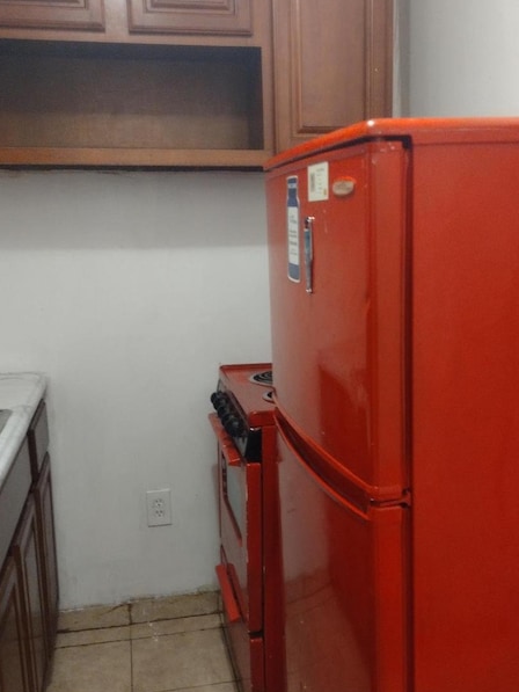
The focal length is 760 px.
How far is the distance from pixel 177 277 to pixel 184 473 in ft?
2.29

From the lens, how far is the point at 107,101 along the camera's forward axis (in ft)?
8.25

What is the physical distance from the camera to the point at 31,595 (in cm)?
197

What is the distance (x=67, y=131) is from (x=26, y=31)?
40cm

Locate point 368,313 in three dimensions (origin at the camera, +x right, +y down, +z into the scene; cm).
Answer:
(14, -4, 98)

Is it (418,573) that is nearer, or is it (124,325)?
(418,573)

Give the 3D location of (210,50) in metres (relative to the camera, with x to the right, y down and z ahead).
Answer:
(-0.14, -0.87, 2.32)

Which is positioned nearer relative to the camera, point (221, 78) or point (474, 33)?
point (474, 33)

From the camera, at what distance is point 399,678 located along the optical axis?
1.04m

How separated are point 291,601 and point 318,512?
0.33 m

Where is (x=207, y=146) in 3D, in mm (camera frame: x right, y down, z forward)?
(-169, -659, 2579)

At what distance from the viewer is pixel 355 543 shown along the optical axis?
1.07 meters

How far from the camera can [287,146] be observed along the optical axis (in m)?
2.29

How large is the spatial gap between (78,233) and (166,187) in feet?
1.08

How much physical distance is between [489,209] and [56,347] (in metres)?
1.90

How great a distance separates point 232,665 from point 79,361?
1123 mm

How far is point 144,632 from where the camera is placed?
2580 mm

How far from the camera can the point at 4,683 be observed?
1.53 metres

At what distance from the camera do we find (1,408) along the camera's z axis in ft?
6.87

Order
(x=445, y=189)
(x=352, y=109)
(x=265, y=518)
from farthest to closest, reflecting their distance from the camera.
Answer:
(x=352, y=109), (x=265, y=518), (x=445, y=189)

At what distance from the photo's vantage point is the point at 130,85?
2.52m

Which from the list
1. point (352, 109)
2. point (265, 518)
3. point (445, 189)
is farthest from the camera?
point (352, 109)

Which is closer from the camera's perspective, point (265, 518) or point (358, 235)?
point (358, 235)
